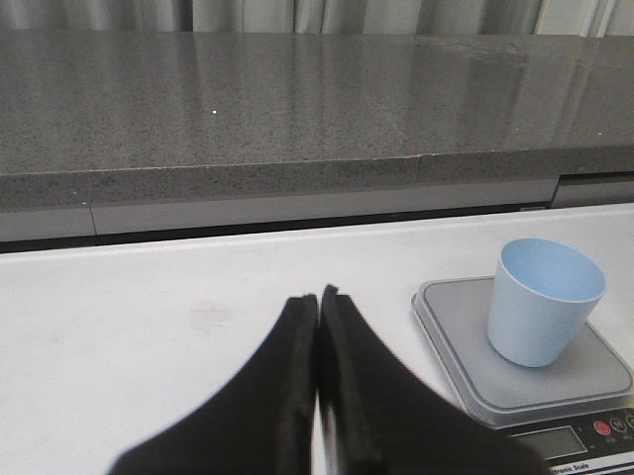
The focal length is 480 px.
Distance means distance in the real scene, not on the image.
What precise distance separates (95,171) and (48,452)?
0.871 feet

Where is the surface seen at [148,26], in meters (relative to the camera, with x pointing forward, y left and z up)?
(1.035, 0.359, 0.401)

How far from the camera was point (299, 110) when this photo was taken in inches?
26.67

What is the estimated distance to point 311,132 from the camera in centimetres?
61.6

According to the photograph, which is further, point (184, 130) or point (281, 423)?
point (184, 130)

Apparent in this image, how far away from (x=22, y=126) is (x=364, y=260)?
434 millimetres

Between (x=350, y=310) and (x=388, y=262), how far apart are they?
44.9 cm

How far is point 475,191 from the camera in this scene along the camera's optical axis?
0.64 meters

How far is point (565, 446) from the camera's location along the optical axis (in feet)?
1.16

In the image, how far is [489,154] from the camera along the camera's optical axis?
0.60m

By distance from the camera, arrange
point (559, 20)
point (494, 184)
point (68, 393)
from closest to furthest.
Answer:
point (68, 393) → point (494, 184) → point (559, 20)

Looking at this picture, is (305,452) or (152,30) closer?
(305,452)

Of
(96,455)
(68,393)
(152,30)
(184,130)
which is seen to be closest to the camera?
(96,455)

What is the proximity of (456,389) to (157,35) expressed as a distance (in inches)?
35.41

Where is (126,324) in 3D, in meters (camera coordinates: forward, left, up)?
(0.455, 0.178, -0.101)

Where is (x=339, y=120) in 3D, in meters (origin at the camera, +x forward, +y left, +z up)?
(0.653, -0.029, 0.128)

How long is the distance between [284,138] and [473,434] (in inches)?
21.64

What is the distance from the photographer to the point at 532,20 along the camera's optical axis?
120.0cm

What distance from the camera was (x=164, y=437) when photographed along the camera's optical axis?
2.49 inches

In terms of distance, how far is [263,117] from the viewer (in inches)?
25.55

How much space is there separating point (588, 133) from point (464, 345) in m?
0.41

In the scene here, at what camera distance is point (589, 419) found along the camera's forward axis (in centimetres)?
37.4
